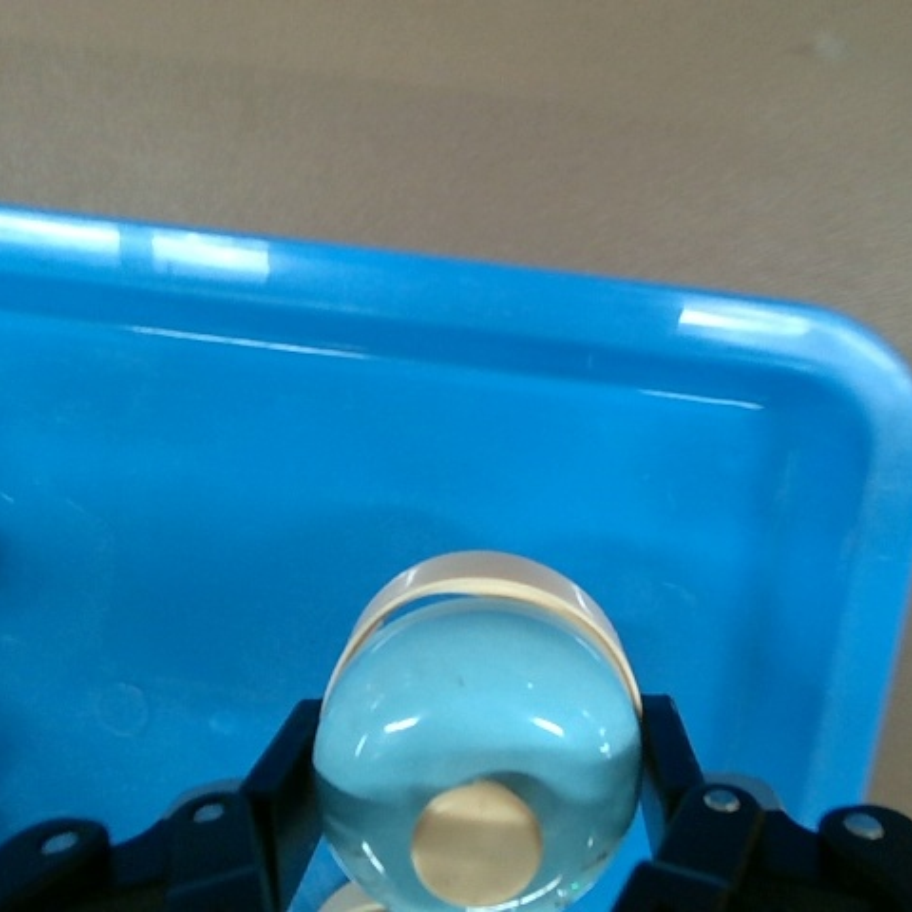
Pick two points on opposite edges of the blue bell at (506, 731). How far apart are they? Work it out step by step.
True size ~ 5.4 cm
Edges: (318, 731), (641, 731)
Apparent size = 641 - 318 = 323 px
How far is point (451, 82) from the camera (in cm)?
17.6
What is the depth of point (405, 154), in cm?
18.0
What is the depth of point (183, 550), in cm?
19.6
